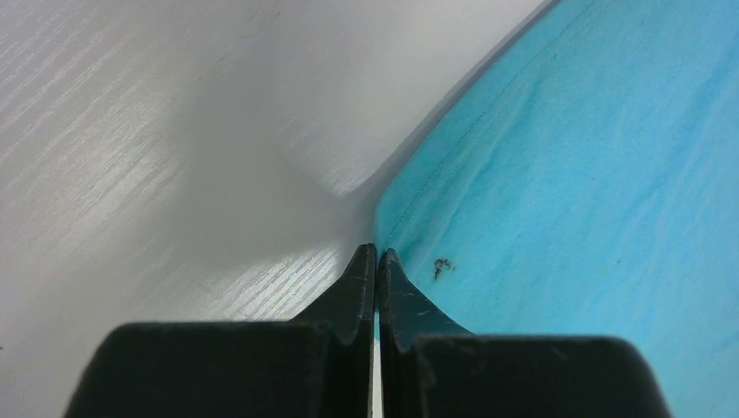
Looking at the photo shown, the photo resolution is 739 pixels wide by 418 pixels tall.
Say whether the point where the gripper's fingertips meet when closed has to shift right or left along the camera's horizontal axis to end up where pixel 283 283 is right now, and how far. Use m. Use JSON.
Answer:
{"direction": "left", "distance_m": 0.038}

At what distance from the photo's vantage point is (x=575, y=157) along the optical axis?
7.63 inches

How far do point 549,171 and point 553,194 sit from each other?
1.4 centimetres

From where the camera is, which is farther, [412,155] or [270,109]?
[412,155]

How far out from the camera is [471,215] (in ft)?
0.588

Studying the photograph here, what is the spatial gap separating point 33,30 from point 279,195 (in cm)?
8.3

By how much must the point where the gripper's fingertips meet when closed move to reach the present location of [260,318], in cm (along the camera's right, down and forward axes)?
(-4.8, 2.6, 0.6)

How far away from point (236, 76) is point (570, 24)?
0.476 ft

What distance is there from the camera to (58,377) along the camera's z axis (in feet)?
0.436

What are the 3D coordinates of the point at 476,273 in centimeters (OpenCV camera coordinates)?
(5.1, 3.3, 19.2)

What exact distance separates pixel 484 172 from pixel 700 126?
15.4 cm

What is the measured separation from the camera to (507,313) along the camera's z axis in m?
0.211

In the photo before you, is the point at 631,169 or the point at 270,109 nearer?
the point at 270,109

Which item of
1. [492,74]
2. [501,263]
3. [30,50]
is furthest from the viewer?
[501,263]

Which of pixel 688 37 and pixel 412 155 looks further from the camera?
pixel 688 37

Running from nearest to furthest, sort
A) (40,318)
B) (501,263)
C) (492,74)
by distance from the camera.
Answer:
(40,318) → (492,74) → (501,263)

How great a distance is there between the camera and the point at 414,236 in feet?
0.560

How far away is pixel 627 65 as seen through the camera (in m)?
0.187

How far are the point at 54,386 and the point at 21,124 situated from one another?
93mm

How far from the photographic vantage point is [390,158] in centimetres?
15.6

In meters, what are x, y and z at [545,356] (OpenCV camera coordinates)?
(0.015, 0.013, 0.032)

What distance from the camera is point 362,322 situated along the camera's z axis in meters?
0.079

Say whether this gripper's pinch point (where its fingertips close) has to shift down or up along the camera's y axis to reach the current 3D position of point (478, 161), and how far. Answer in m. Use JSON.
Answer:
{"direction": "up", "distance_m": 0.041}

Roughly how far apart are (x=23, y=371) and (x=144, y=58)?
114 mm

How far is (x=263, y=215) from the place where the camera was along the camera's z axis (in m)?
0.143

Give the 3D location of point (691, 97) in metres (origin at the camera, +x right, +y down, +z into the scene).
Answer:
(0.178, -0.063, 0.210)

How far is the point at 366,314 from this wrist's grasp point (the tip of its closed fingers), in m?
0.066
